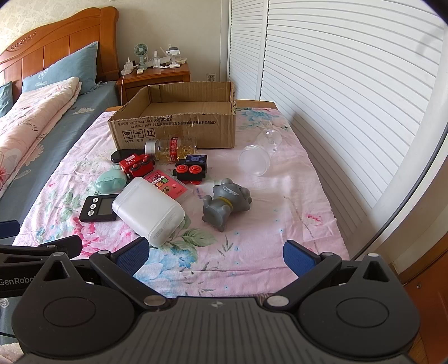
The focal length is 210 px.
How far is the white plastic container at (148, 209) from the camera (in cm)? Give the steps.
Real size ≈ 6.2 cm
Edge pixels: (133, 230), (165, 193)
Apparent size = √((165 − 133)² + (230 − 193)²) = 49 px
Distance from the camera = focal length × real size / apparent size = 210 × 6.2 / 49 = 26.6 cm
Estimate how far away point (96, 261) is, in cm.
7.6
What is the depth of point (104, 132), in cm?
48.1
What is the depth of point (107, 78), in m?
1.156
